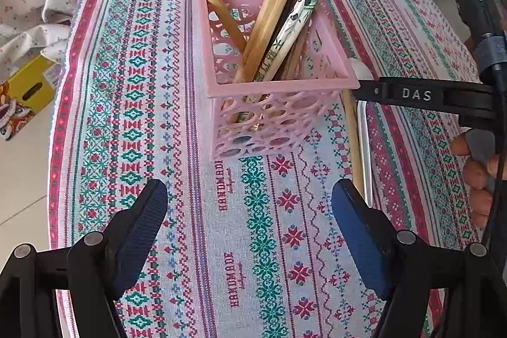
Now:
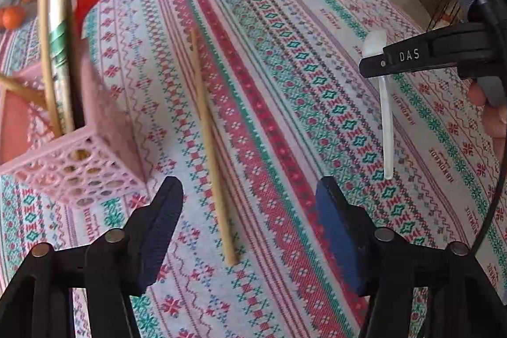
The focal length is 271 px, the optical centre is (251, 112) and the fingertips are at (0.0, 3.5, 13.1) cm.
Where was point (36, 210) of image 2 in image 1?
[143, 148]
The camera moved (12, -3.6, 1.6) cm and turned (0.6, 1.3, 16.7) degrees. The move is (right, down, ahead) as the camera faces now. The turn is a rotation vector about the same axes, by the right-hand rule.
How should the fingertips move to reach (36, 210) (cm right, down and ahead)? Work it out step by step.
In image 1: (143, 148)
Lens distortion: too large to triangulate
Depth ≈ 17.6 cm
Right of the camera ≈ -19.5 cm
Down from the camera ≈ 8.9 cm
From the fingertips = (right, down, depth) - fingertips = (-19.5, 8.9, 17.6) - (0.0, 3.5, 13.1) = (-19.5, 5.4, 4.5) cm
Between the fingers? no
